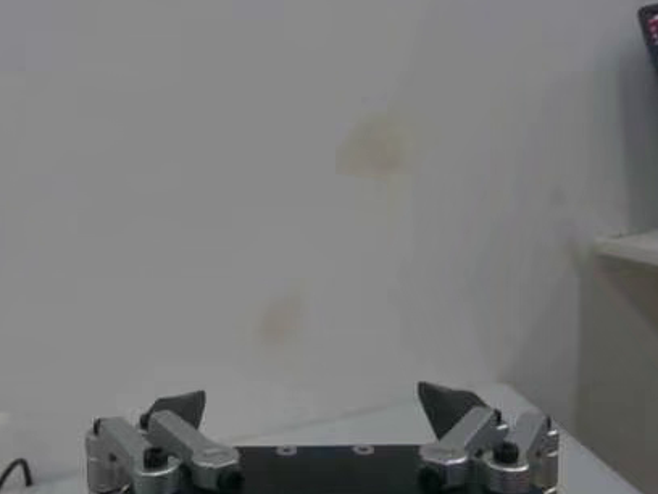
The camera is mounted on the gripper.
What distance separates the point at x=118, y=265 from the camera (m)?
0.614 metres.
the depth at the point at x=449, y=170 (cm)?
67.8 centimetres.
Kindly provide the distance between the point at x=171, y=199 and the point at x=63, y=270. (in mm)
153 millimetres.
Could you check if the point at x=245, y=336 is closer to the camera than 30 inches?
Yes.
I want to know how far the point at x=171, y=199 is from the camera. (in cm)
61.9 centimetres.
